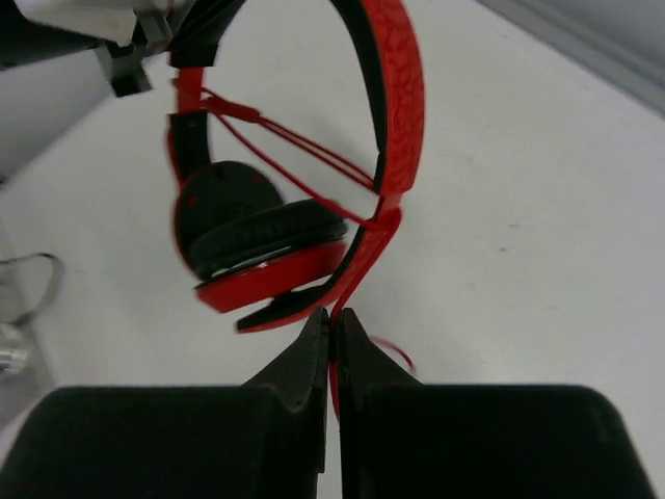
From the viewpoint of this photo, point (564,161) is 39.9 centimetres away.
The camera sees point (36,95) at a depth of 65.4 centimetres.
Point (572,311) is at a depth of 35.8 centimetres.
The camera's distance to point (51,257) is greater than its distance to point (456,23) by 8.1 centimetres.
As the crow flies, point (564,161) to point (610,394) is 21.7 centimetres.
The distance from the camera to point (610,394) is 33.1 centimetres.
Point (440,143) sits 44.4 centimetres from the camera.
